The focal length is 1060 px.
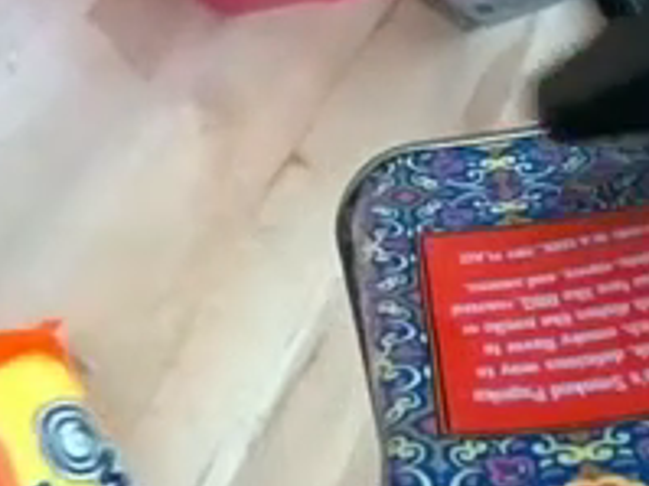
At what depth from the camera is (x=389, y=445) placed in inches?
3.20

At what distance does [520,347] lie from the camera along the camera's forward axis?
8.9cm

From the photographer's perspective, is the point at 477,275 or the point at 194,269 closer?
the point at 477,275

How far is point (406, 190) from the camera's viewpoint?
0.389 ft

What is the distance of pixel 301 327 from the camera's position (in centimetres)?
41.4

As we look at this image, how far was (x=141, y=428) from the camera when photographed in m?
0.354

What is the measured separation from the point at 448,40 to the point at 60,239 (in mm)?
239

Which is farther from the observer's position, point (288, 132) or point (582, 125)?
point (288, 132)

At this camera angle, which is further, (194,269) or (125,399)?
(194,269)

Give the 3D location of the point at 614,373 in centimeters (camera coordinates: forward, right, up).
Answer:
(8.3, 2.4, -1.1)

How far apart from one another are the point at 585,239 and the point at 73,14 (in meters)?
0.294

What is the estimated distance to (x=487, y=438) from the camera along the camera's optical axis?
0.260 ft

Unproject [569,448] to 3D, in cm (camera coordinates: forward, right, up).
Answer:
(7.6, 1.8, -1.5)

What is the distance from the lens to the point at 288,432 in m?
0.398

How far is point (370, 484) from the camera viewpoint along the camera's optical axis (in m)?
0.424

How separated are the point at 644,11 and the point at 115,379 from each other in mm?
271
